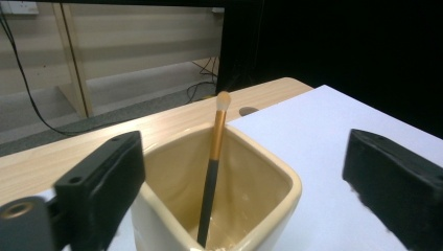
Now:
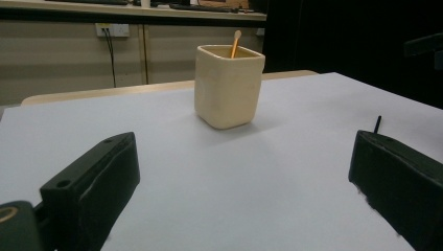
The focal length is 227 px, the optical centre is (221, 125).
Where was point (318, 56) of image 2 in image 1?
[285, 44]
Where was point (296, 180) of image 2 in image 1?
out of view
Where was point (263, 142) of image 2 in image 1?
out of view
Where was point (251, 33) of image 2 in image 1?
[206, 11]
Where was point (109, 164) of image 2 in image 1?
on the gripper
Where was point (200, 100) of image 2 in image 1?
out of view
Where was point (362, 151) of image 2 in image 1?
on the gripper
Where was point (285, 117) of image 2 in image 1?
[304, 224]
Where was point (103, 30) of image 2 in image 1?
out of view
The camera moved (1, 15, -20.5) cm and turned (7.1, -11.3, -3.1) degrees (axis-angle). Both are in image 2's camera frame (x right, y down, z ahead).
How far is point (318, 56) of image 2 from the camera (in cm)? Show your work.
Same point in image 1: (285, 44)
Lens distortion: small
Corrected for the turn = (285, 44) rotated by (-7.1, 11.3, 3.1) degrees = (337, 74)
Shift in x = 337 − 318 = 19 px
Pixels from centre = 337 − 221 = 116 px
Depth = (focal length × move right − pixels from centre × move ahead) ÷ shift = (227 × 1 − 116 × (-20.5)) ÷ 19 = (227 − (-2378)) ÷ 19 = 2605 ÷ 19 = 137.1 cm
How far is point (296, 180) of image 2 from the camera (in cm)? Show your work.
Same point in image 1: out of view, so can't triangulate
Depth ≈ 26.5 cm
